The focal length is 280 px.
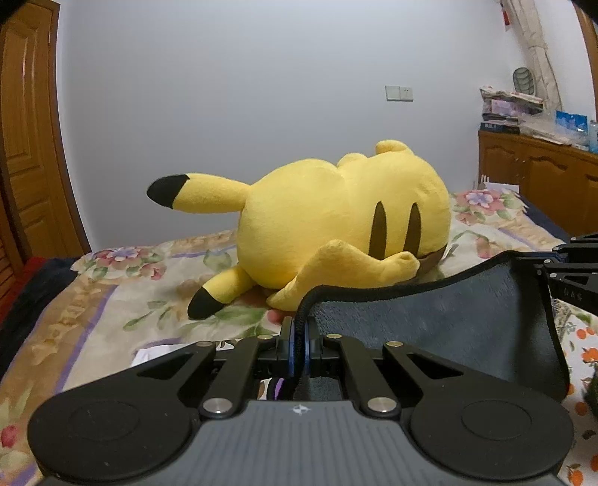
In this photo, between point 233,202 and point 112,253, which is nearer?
point 233,202

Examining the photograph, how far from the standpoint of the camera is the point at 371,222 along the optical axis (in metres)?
0.422

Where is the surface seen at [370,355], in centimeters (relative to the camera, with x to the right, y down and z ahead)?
(2.4, 3.3, 9.1)

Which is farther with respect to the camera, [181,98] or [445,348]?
[181,98]

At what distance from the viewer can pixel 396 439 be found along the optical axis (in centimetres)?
4.7

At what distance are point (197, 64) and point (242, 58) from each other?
0.782 ft

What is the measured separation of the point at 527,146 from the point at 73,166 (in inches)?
102.38

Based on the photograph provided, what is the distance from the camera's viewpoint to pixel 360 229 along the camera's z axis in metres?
0.420

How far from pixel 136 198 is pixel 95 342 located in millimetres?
1252

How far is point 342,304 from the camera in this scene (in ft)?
0.569

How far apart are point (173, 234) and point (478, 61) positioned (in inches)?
88.20

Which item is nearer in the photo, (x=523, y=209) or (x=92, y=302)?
(x=92, y=302)

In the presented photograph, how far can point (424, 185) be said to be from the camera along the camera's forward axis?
41.6cm

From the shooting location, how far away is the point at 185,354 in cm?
8.4

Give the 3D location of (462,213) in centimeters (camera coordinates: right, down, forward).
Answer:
(47.3, -13.6, 71.9)

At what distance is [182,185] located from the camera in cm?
38.8

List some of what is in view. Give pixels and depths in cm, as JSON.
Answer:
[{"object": "towel", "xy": [440, 317], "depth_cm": 20.0}]

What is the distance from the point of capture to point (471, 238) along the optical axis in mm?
591
